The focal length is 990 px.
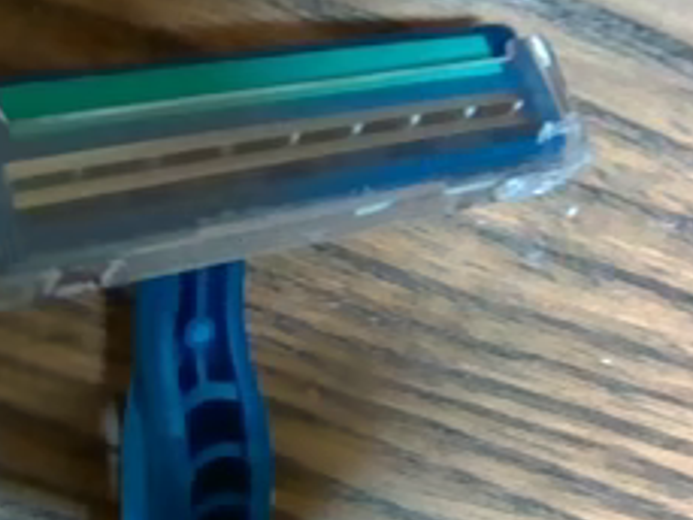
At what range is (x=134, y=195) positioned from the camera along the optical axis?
66mm

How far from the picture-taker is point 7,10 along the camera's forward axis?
0.219ft

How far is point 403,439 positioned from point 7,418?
3.4 centimetres

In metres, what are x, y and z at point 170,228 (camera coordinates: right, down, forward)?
(-0.012, -0.002, 0.067)

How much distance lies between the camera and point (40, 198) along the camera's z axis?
0.064 meters

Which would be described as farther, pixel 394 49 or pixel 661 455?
pixel 661 455

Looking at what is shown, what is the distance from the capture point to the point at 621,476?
0.304 feet

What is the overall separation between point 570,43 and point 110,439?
0.049m

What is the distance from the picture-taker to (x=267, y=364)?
8.2 centimetres

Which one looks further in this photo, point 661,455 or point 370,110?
point 661,455

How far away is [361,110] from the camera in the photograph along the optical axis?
0.071m

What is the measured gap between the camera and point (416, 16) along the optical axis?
0.236 ft

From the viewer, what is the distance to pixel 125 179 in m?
0.066

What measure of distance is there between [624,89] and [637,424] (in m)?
0.031

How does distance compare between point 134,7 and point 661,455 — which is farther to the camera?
point 661,455

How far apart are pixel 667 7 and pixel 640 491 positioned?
0.044 meters

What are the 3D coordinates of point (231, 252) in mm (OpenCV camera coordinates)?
(-8, -1, 71)

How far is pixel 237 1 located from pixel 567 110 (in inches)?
1.01

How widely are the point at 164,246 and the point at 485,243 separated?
0.027m

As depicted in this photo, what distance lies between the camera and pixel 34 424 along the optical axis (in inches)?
3.20

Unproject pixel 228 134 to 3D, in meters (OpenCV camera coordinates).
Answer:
(-0.008, -0.009, 0.068)
